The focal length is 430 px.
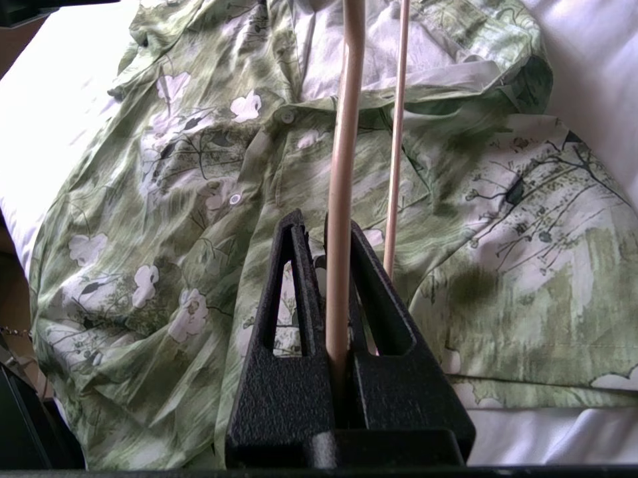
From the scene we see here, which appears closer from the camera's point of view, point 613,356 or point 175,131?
point 613,356

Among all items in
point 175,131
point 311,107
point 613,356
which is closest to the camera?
point 613,356

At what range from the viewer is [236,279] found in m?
0.356

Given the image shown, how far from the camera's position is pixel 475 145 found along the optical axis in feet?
1.078

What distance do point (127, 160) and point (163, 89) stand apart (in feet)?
0.319

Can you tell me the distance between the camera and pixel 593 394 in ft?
0.848

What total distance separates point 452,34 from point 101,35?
0.493 m

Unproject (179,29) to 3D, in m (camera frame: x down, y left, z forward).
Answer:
(-0.260, 0.173, 0.515)

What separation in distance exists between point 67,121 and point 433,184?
508mm

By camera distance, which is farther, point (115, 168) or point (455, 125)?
point (115, 168)

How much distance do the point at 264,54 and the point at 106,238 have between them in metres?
0.272

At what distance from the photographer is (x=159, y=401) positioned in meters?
0.342

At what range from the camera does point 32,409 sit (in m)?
0.472

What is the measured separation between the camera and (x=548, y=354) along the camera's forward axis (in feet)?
0.906

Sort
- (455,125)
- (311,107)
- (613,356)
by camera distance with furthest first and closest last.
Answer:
(311,107), (455,125), (613,356)

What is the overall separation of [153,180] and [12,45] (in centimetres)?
124.8

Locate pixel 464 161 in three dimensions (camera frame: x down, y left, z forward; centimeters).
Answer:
(-5.8, -10.8, 32.9)

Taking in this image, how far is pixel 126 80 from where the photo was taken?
0.522 meters

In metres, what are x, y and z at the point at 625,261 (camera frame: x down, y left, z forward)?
(0.013, -0.179, 0.264)

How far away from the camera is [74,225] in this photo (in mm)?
472

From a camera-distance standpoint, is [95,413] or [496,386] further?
[95,413]

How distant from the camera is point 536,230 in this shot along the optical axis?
30.2cm

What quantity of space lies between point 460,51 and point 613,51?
0.107 meters
